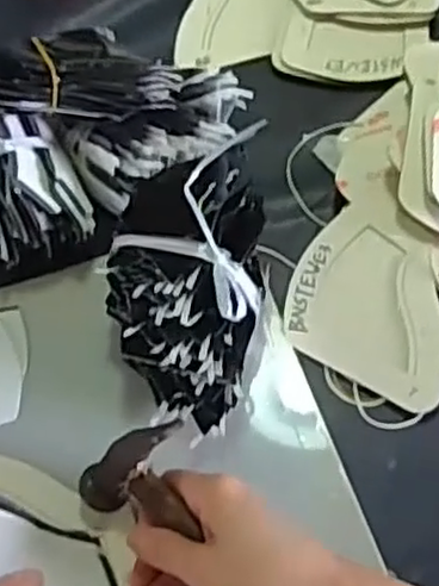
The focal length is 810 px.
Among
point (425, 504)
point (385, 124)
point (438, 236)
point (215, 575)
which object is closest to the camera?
point (215, 575)

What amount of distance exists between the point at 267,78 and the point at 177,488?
1.141 ft

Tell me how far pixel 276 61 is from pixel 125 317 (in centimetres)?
27.3

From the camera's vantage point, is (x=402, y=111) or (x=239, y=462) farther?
(x=402, y=111)

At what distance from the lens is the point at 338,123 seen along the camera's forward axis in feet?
2.04

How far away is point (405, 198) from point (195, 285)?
0.17 meters

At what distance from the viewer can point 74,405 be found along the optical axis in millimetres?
511

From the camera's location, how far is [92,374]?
519 mm

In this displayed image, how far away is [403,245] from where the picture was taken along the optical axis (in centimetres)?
54.1

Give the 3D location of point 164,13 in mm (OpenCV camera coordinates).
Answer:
(-43, -221, 670)

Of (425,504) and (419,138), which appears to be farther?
(419,138)

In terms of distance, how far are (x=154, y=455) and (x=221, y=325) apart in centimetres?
9.3

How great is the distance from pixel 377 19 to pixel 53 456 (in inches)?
16.33

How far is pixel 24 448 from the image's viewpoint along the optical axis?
500 millimetres

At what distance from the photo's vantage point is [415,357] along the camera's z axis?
20.28 inches

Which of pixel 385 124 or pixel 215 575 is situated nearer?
pixel 215 575

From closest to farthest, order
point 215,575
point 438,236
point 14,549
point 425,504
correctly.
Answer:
point 215,575 → point 14,549 → point 425,504 → point 438,236

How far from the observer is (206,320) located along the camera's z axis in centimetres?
44.9

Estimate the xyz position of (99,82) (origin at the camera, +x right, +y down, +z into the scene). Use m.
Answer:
(-0.075, -0.131, 0.528)

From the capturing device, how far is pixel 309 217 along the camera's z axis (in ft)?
1.92

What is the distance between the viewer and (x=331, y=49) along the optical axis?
64.2cm

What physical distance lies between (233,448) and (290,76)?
307mm

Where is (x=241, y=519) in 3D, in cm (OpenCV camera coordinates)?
(1.1, 11.6, 40.1)
